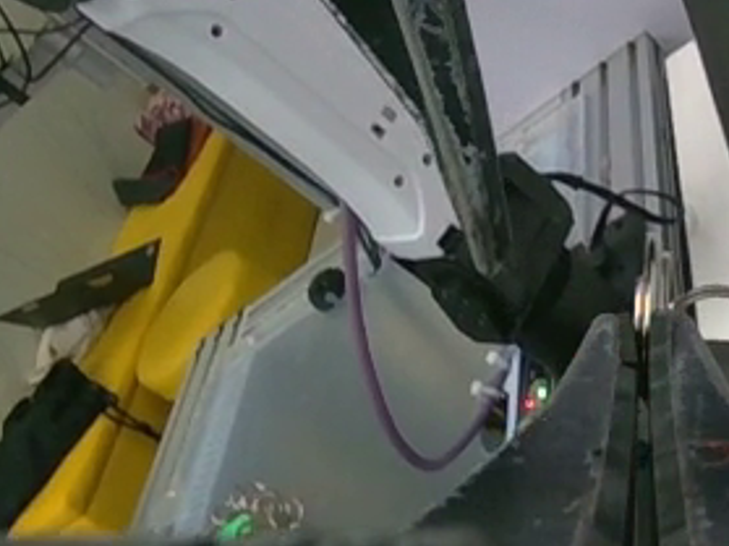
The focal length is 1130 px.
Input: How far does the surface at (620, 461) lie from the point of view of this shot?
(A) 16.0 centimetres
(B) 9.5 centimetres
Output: B
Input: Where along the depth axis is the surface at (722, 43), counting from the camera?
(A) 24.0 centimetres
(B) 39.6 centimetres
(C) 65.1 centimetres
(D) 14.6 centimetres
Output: D
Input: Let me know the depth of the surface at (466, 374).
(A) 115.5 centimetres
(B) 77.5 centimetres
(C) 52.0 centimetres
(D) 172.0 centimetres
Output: B
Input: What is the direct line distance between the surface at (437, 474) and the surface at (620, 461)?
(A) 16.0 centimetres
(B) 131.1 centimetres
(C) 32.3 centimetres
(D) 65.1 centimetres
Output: D
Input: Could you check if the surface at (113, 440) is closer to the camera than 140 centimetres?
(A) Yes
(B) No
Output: B
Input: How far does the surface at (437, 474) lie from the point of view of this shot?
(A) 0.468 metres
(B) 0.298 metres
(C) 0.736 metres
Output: C
